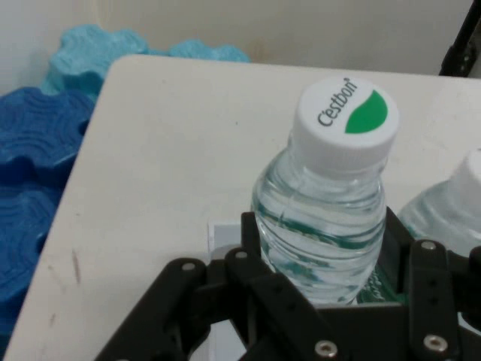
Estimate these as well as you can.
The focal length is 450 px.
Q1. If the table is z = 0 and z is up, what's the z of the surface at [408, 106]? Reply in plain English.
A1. Relative to the table, the height of the surface at [408, 106] is 0.0 cm.

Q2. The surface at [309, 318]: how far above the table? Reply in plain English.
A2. Relative to the table, the height of the surface at [309, 318] is 25.2 cm.

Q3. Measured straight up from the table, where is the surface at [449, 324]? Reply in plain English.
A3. Relative to the table, the height of the surface at [449, 324] is 25.3 cm.

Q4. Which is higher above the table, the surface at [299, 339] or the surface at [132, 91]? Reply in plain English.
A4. Of the surface at [299, 339] and the surface at [132, 91], the surface at [299, 339] is higher.

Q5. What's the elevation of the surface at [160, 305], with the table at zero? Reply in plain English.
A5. The surface at [160, 305] is 23.4 cm above the table.

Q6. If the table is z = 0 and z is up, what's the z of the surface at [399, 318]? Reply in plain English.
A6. Measured up from the table, the surface at [399, 318] is at 24.4 cm.

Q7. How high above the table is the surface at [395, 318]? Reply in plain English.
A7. The surface at [395, 318] is 24.4 cm above the table.

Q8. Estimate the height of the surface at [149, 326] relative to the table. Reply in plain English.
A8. Relative to the table, the height of the surface at [149, 326] is 23.9 cm.

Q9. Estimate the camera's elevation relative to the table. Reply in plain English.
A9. The camera is 35.2 cm above the table.

